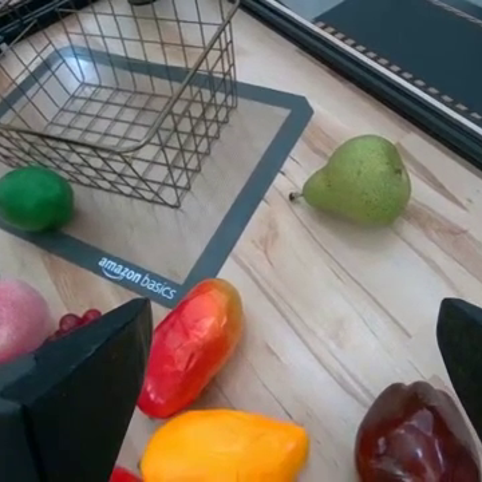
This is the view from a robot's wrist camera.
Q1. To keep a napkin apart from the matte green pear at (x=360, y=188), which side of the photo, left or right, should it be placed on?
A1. Left

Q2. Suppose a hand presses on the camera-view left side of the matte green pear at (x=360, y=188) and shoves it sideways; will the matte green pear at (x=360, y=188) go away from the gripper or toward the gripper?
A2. Away from the gripper

